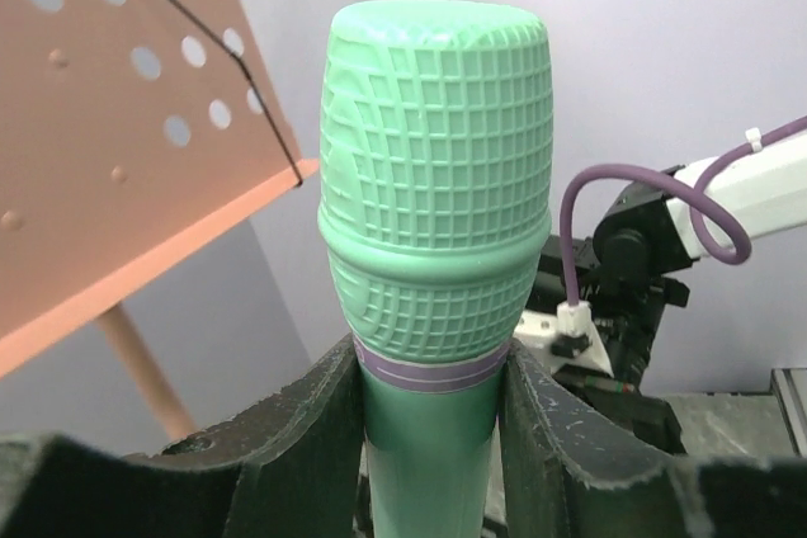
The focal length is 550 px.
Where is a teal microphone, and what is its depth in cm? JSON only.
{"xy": [434, 204], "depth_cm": 8.8}
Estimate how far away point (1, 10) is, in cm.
26.8
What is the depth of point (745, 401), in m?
0.70
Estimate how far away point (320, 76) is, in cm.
68.7
